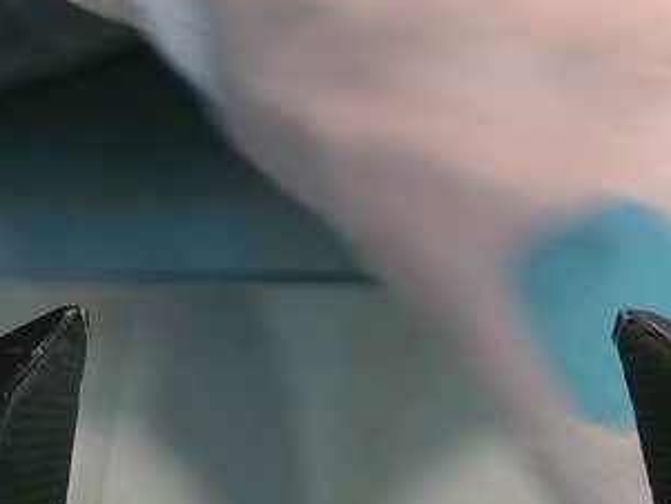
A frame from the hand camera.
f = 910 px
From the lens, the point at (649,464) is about 4in away.
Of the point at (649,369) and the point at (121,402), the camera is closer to the point at (649,369).
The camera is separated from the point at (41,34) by 11in.
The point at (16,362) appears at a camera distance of 4in.
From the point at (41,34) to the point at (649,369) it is 9in.
